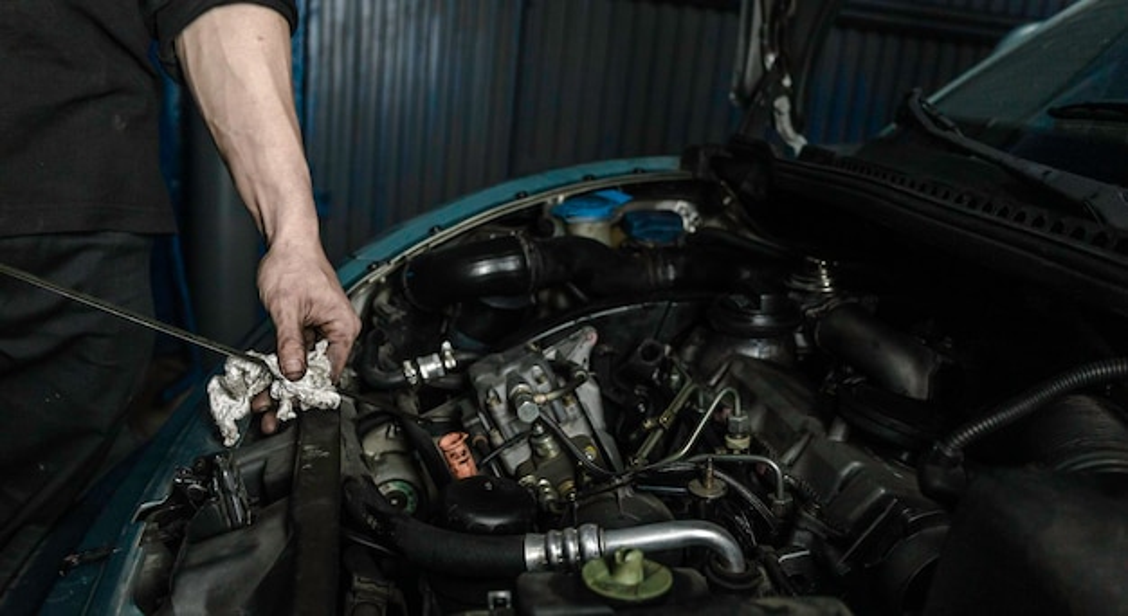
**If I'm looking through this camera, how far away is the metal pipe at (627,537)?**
101.0 centimeters

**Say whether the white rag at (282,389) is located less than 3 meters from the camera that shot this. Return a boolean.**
true

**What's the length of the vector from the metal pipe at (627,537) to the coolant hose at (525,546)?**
8.7 centimeters

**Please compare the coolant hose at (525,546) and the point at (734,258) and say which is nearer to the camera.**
the coolant hose at (525,546)

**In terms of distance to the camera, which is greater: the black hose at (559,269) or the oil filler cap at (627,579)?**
the black hose

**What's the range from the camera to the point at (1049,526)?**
84.0 centimeters

